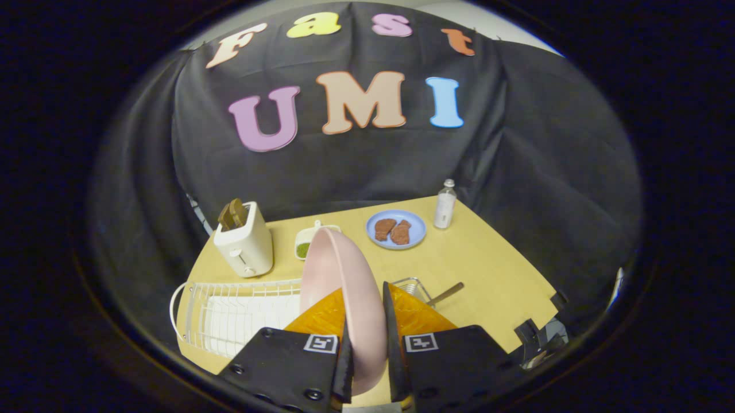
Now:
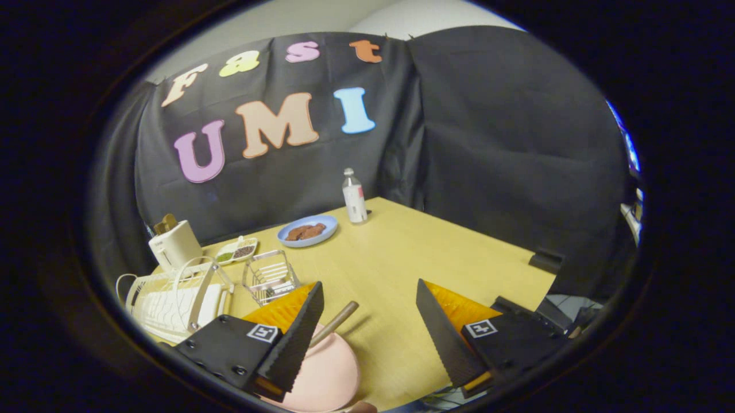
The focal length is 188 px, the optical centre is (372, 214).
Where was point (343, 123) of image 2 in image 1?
[433, 114]
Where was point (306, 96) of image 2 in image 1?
[399, 77]
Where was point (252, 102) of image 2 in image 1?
[337, 72]
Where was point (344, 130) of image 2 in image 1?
[432, 122]
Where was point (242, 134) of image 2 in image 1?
[322, 106]
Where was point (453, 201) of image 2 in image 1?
[507, 209]
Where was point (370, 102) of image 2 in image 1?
[462, 98]
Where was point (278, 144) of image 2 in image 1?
[363, 124]
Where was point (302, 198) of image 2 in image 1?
[376, 181]
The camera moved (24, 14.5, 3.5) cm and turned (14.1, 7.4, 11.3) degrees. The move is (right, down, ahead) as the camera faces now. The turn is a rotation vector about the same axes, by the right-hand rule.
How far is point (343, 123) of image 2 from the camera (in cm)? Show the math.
Match in image 1: (433, 114)
Lens distortion: too large to triangulate
Depth ≈ 84.9 cm
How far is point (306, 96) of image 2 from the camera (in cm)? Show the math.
Match in image 1: (399, 77)
Lens distortion: too large to triangulate
Depth ≈ 72.5 cm
